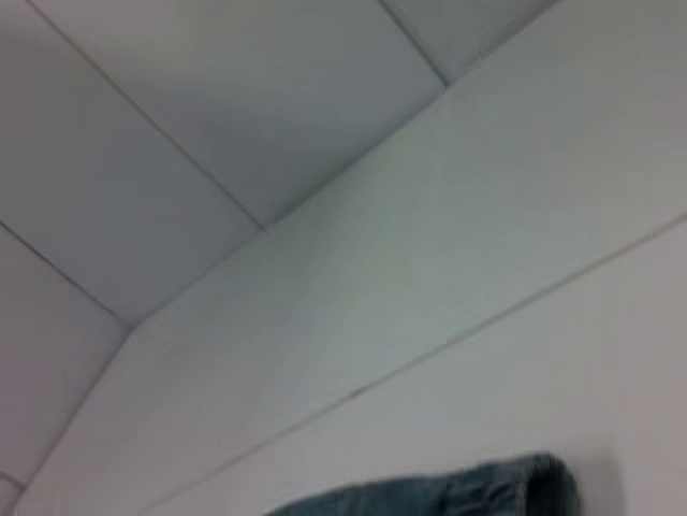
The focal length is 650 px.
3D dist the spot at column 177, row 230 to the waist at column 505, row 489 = 91 cm.
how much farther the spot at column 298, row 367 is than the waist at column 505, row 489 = 34 cm.
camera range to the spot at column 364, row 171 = 92 cm.
